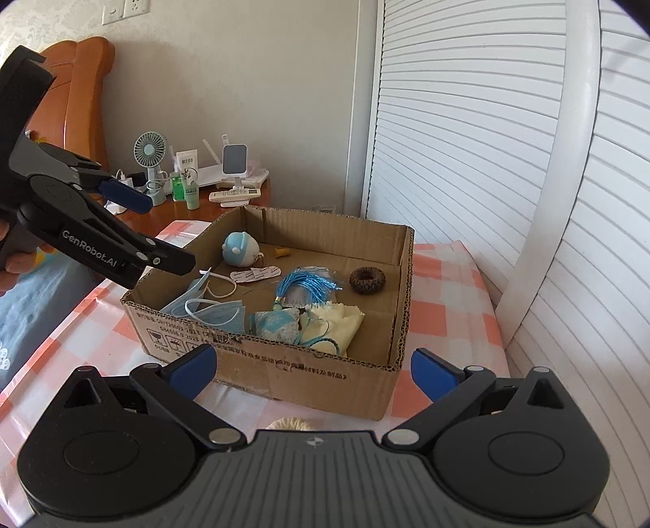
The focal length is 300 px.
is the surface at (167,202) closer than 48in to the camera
yep
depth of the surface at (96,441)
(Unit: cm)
4.2cm
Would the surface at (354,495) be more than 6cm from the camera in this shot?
nope
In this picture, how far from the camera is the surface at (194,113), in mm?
822mm
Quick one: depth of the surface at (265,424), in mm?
239mm
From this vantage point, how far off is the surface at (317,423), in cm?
24.2cm
